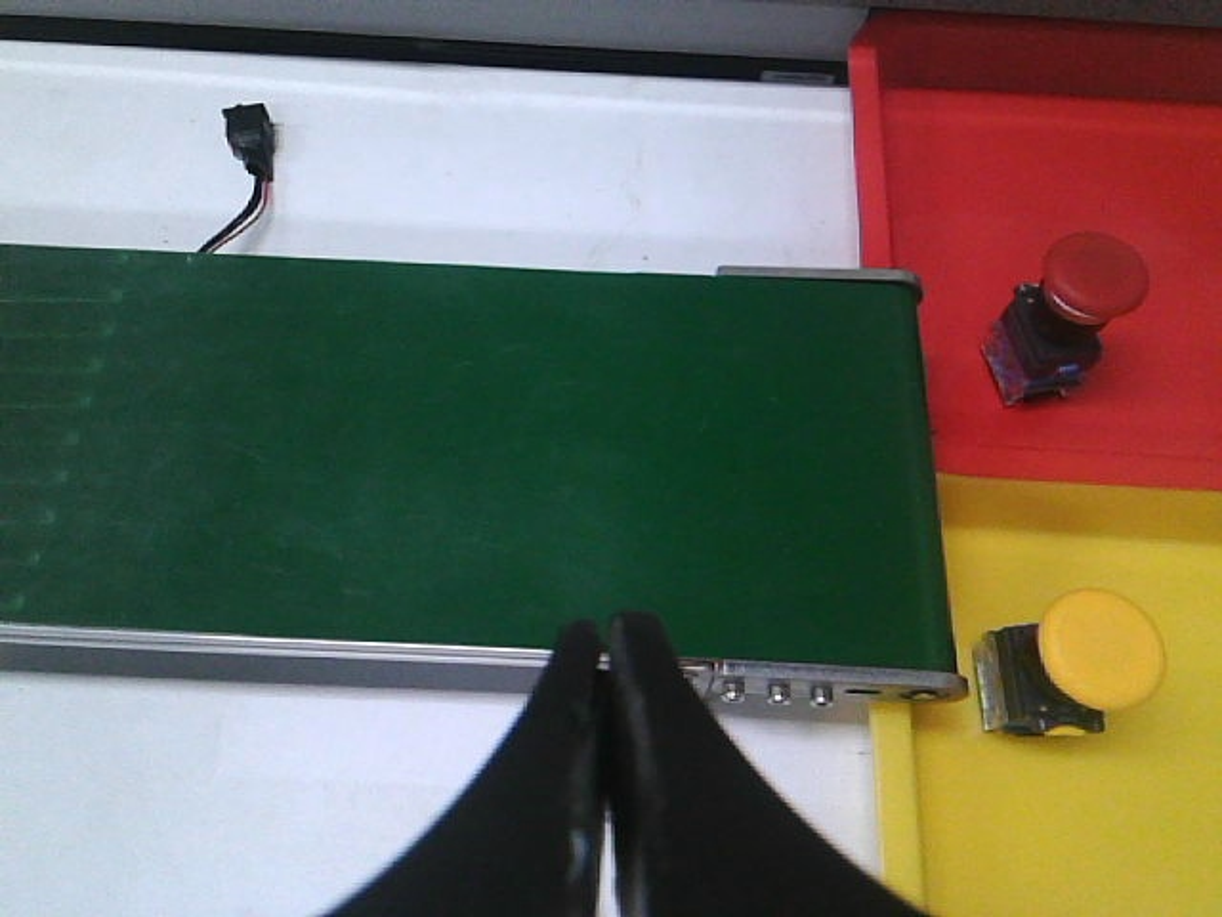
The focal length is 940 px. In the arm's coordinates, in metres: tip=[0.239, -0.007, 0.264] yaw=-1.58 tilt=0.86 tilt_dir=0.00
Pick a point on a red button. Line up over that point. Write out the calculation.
Red button: at (1096, 277)
Where the gripper would land: (639, 866)
Offset right in the image ≈ 0.178 m
Offset up in the image ≈ 0.193 m
Image right, in the arm's axes = (cos(yaw), sin(yaw)) = (cos(-1.58), sin(-1.58)) = (-0.009, -1.000)
Image up, in the arm's axes = (-sin(yaw), cos(yaw)) = (1.000, -0.009)
Move = offset right × image right + offset up × image up = 0.178 × (-0.009, -1.000) + 0.193 × (1.000, -0.009) = (0.191, -0.180) m
New position = tip + move = (0.239, -0.007) + (0.191, -0.180) = (0.430, -0.187) m
Distance to move = √(0.191² + (-0.180)²) = 0.262 m
Lined up before moving (within 0.02 m)? 0.262 ≥ 0.02, so no
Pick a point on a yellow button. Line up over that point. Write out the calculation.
Yellow button: at (1100, 648)
Where the gripper would land: (639, 866)
Offset right in the image ≈ 0.146 m
Offset up in the image ≈ 0.053 m
Image right, in the arm's axes = (cos(yaw), sin(yaw)) = (cos(-1.58), sin(-1.58)) = (-0.009, -1.000)
Image up, in the arm's axes = (-sin(yaw), cos(yaw)) = (1.000, -0.009)
Move = offset right × image right + offset up × image up = 0.146 × (-0.009, -1.000) + 0.053 × (1.000, -0.009) = (0.052, -0.146) m
New position = tip + move = (0.239, -0.007) + (0.052, -0.146) = (0.291, -0.153) m
Distance to move = √(0.052² + (-0.146)²) = 0.155 m
Lined up before moving (within 0.02 m)? 0.155 ≥ 0.02, so no
